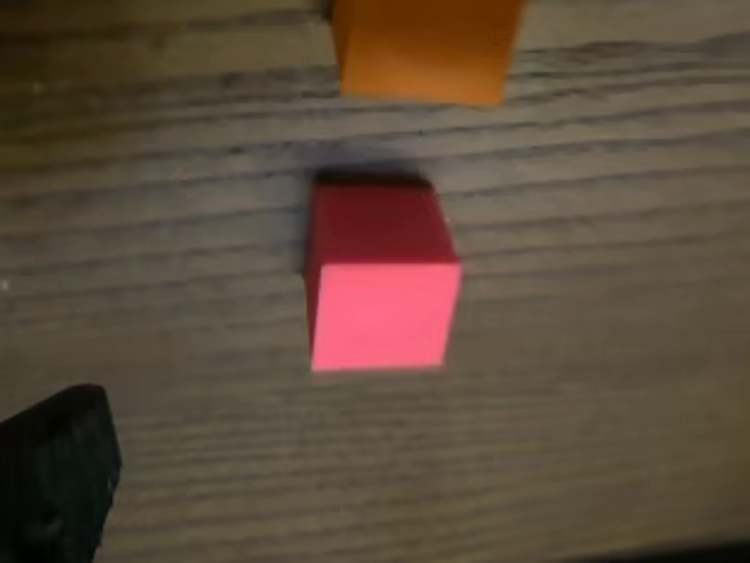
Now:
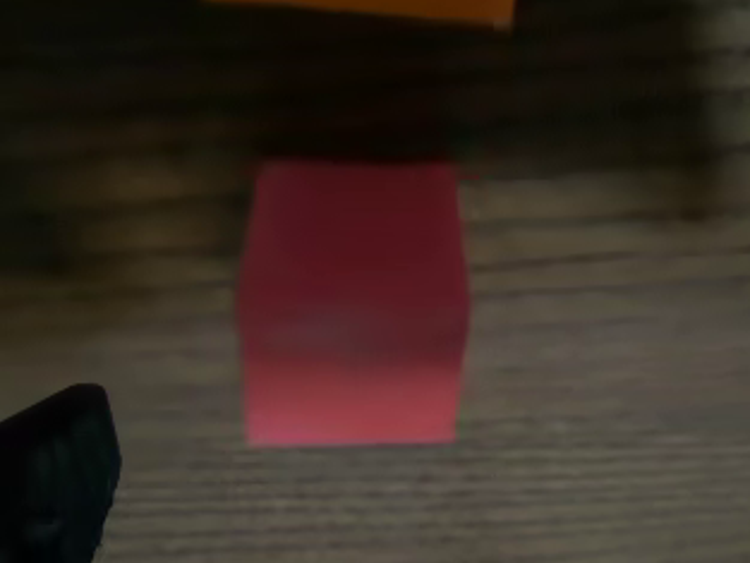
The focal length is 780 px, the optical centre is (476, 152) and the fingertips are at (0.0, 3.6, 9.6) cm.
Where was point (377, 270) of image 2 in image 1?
[402, 252]
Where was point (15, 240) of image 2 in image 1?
[133, 243]
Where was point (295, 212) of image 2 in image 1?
[343, 216]
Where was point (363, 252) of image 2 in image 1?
[391, 241]
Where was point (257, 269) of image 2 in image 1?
[319, 254]
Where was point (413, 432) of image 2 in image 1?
[417, 361]
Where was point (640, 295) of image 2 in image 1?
[551, 277]
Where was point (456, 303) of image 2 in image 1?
[448, 275]
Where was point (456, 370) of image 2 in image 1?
[445, 323]
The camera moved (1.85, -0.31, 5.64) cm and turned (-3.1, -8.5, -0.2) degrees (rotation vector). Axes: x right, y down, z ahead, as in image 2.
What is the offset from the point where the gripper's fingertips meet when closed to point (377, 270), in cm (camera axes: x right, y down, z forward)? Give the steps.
Same point in image 1: (402, 252)
Lens distortion: small
Without the rotation = (402, 252) rotated by (3.1, 8.5, 0.2) degrees = (518, 209)
Parallax in x = 518 − 377 = 141 px
Pixels from centre = 518 − 476 = 42 px
Depth = (focal length × move right − pixels from centre × move ahead) ÷ parallax = (780 × 1.85 − 42 × 5.64) ÷ 141 = (1443 − 236.88) ÷ 141 = 1206.12 ÷ 141 = 8.6 cm
Right of the camera = (x − centre x) × depth ÷ focal length = (377 − 476) × 8.6 ÷ 780 = -1.1 cm
Down from the camera = (y − centre y) × depth ÷ focal length = (270 − 152) × 8.6 ÷ 780 = 1.3 cm
Offset = (right, down, depth) − fingertips = (-1.1, 1.3, 8.6) − (0.0, 3.6, 9.6) = (-1.1, -2.3, -1.0) cm
Between the fingers? no
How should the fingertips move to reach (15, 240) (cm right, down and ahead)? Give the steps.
Same point in image 1: (133, 243)
Lens distortion: small
Without the rotation = (133, 243) rotated by (3.1, 8.5, 0.2) degrees = (265, 196)
Parallax in x = 265 − 15 = 250 px
Pixels from centre = 265 − 476 = -211 px
Depth = (focal length × move right − pixels from centre × move ahead) ÷ parallax = (780 × 1.85 − (-211) × 5.64) ÷ 250 = (1443 − (-1190.04)) ÷ 250 = 2633.04 ÷ 250 = 10.5 cm
Right of the camera = (x − centre x) × depth ÷ focal length = (15 − 476) × 10.5 ÷ 780 = -6.2 cm
Down from the camera = (y − centre y) × depth ÷ focal length = (240 − 152) × 10.5 ÷ 780 = 1.2 cm
Offset = (right, down, depth) − fingertips = (-6.2, 1.2, 10.5) − (0.0, 3.6, 9.6) = (-6.2, -2.4, 0.9) cm
Between the fingers? no
